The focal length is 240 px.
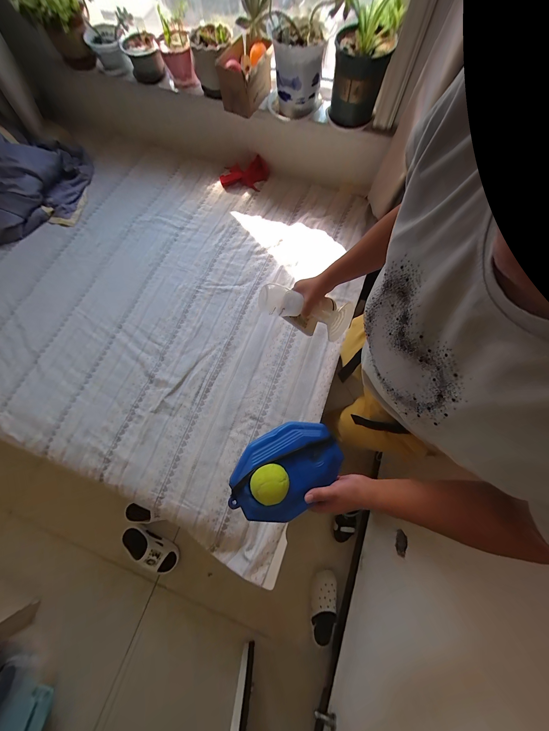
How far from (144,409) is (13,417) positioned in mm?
486

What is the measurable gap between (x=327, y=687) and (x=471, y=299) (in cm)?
144.5

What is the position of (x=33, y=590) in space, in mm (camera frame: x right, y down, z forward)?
(-1078, 1012, 1075)

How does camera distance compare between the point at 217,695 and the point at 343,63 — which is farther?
the point at 217,695

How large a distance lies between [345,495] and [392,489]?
0.075m

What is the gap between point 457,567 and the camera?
1.944ft

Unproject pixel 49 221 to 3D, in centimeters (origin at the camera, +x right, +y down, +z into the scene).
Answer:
(-114.7, -73.4, 122.4)

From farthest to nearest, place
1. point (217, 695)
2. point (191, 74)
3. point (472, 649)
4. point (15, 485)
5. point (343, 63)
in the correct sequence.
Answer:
1. point (15, 485)
2. point (191, 74)
3. point (217, 695)
4. point (343, 63)
5. point (472, 649)

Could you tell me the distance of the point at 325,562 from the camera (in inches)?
41.80

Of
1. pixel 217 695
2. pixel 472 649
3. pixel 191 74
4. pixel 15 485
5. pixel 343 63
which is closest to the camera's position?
pixel 472 649

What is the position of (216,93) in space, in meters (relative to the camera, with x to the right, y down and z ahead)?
(-0.262, -1.228, 1.082)

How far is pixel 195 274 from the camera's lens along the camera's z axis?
3.447ft

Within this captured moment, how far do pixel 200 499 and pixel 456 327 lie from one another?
0.808 metres

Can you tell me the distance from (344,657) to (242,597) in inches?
17.11

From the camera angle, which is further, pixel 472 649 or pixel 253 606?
pixel 253 606

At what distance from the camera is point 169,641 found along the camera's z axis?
1023 millimetres

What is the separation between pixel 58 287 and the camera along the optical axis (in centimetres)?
106.4

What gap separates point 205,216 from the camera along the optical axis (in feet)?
3.785

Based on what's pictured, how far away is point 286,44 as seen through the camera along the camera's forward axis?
79.5cm

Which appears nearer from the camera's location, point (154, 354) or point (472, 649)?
point (472, 649)

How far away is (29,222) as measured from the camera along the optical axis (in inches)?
47.68

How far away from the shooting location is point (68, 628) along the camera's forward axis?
1063mm

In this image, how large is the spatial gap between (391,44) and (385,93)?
0.113 meters
